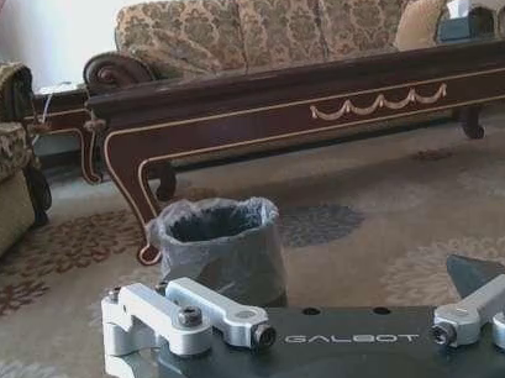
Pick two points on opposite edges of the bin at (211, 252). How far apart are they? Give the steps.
Real size ≈ 21.2 cm
Edges: (161, 254), (281, 250)
Size in pixels = √((281 - 161)² + (254 - 250)²) = 120 px
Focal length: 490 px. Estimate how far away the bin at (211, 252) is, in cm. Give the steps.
Depth = focal length × real size / size in pixels = 490 × 21.2 / 120 = 86.6 cm
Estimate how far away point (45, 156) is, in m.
2.990
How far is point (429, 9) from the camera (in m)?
2.812
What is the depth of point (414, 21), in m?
2.905
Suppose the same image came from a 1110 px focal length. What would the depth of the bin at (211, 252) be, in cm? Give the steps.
Depth = focal length × real size / size in pixels = 1110 × 21.2 / 120 = 196.1 cm
